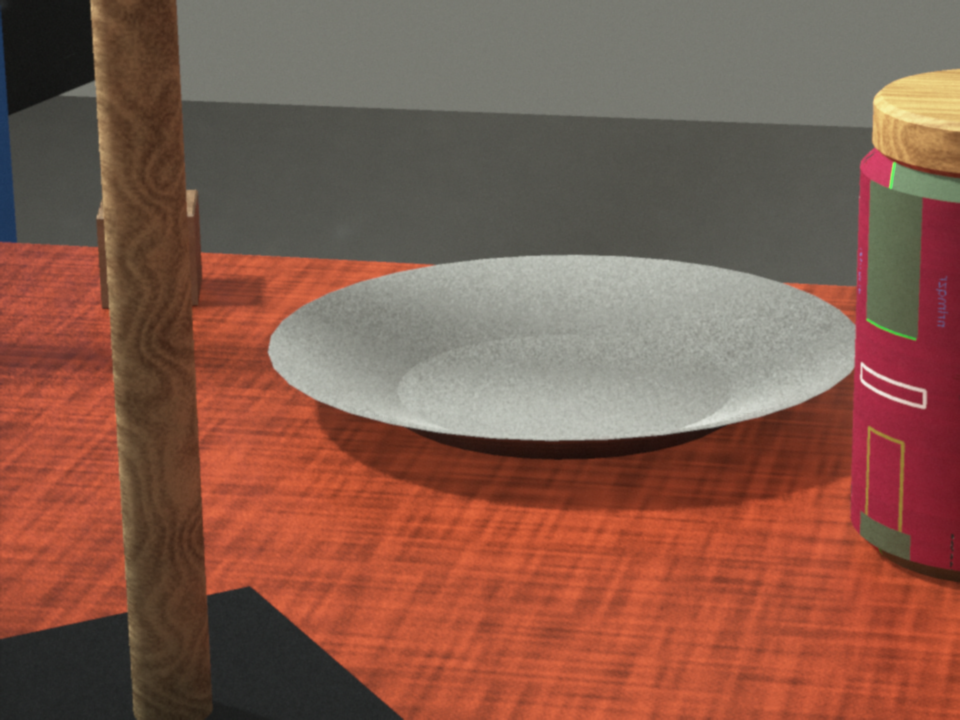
- Guess how far the plate at (564, 352) is from the lens. Report lengths in m. Round it.
- 0.94 m.
- Guess how far the surface at (856, 367) is from the lens. Report lengths in m. Round it.
- 0.77 m.
- Guess how far the surface at (414, 396) is from the lens. Report lengths in m. Round it.
- 0.90 m.
